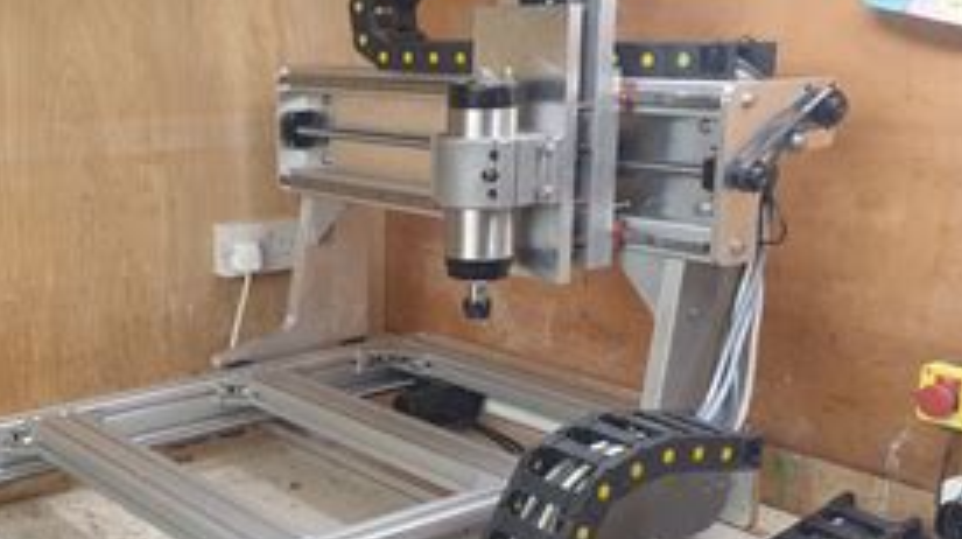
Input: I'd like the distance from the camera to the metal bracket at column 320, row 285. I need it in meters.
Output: 2.407
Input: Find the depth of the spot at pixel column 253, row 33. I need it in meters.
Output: 2.364
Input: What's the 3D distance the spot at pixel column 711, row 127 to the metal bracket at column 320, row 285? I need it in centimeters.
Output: 74.3
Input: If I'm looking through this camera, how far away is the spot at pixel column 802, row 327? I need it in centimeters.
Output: 198.2
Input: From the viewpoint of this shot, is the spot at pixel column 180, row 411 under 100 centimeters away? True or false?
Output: false
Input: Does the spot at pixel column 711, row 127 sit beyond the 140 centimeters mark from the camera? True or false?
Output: true
